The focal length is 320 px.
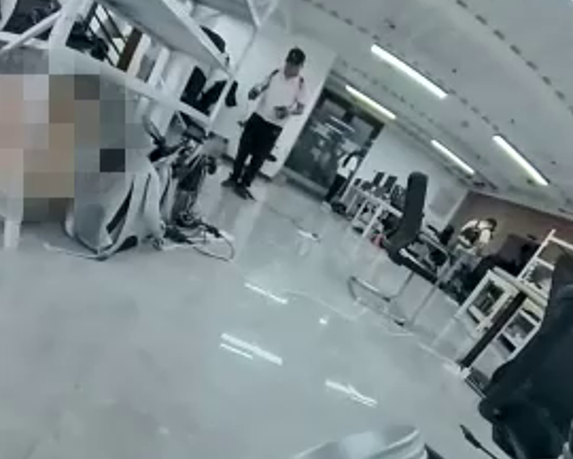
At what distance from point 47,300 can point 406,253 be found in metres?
2.08

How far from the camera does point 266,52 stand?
5702 millimetres

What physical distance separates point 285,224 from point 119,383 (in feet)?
9.11

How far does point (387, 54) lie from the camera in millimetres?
4225

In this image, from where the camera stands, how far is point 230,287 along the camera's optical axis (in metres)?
1.45

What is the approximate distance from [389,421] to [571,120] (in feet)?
13.90

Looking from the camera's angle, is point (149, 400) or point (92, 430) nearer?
point (92, 430)

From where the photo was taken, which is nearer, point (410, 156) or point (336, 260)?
point (336, 260)

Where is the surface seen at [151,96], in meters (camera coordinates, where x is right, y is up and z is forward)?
(-0.648, 0.676, 1.584)

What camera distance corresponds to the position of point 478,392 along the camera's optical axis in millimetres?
1743

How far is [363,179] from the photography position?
21.132 feet

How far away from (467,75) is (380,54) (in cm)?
117.8

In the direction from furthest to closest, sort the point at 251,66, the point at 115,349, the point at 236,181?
the point at 251,66
the point at 236,181
the point at 115,349

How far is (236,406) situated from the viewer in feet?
2.53

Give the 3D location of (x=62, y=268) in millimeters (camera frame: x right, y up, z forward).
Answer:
(-764, -88, 995)

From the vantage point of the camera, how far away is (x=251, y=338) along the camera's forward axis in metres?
1.13

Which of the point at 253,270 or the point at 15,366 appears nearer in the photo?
the point at 15,366

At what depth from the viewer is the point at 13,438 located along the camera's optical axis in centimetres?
41.6

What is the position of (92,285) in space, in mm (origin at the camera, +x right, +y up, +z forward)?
(-652, -152, 992)

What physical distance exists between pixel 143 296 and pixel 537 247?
6051mm

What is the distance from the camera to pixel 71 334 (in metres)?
0.75

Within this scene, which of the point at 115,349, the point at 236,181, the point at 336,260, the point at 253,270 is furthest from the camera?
the point at 236,181

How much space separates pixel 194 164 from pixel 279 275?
803 mm
